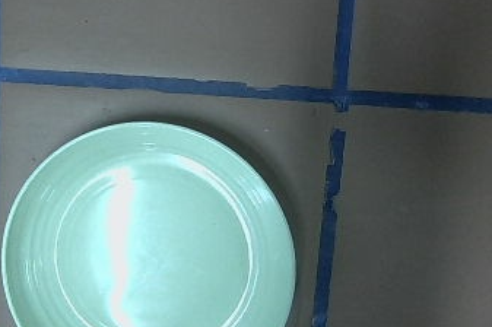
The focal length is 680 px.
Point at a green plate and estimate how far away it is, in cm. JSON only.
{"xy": [148, 264], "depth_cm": 48.3}
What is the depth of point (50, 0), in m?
0.467
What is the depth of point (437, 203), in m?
0.461
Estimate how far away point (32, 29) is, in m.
0.471
